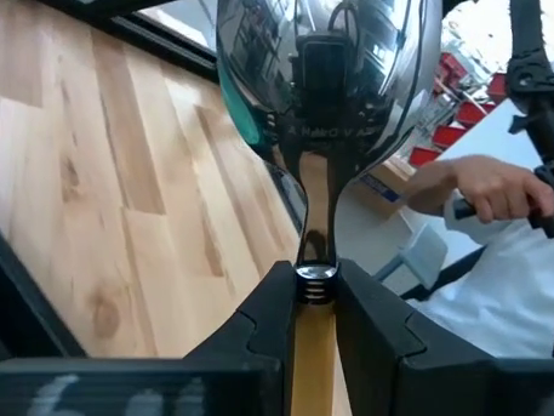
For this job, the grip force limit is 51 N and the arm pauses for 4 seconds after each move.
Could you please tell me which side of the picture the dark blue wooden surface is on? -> The left, but it's light brown, not dark blue.
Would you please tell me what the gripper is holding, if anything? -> A shiny, spoon-like metal utensil.
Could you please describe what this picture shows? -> A black gripper holds a shiny, spoon-like metal utensil near a light wooden surface, while a person's hand grips a black device on the right and red bins sit in the background.
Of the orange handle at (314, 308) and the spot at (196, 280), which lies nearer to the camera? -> orange handle at (314, 308)
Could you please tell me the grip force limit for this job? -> 51 N
